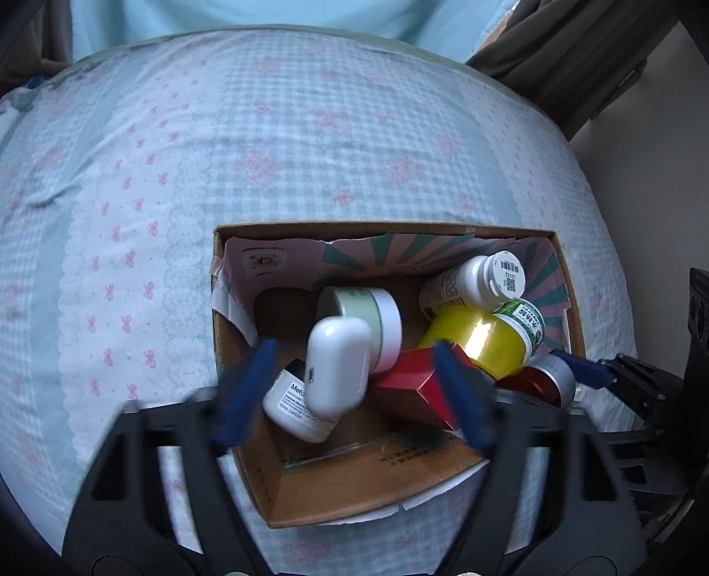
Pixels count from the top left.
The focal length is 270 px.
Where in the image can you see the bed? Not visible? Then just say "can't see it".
(310, 146)

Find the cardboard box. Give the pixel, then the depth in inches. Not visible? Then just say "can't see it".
(355, 492), 4.9in

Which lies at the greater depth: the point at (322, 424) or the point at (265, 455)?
the point at (322, 424)

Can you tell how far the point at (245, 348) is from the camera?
5.9in

